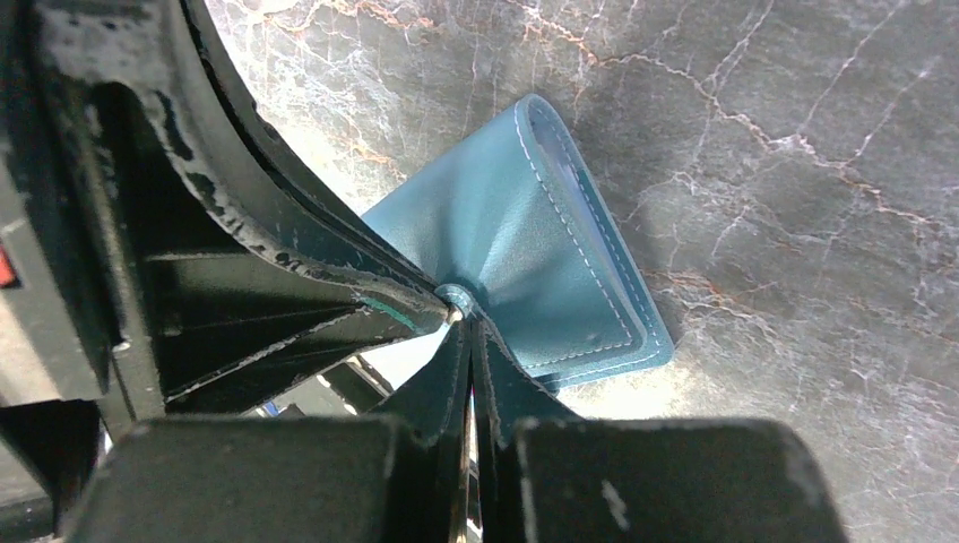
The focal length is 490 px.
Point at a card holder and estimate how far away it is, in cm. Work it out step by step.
Pixel: (544, 248)
Edges: (450, 152), (610, 375)
Size in the image = sqrt((610 - 450)**2 + (375 - 152)**2) = 274 px
True size ~ 7.7 cm
Distance = focal length * true size / size in the image = 490 * 7.7 / 274 = 13.8 cm
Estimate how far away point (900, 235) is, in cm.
9.8
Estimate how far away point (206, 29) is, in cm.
7.9
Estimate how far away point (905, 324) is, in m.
0.10
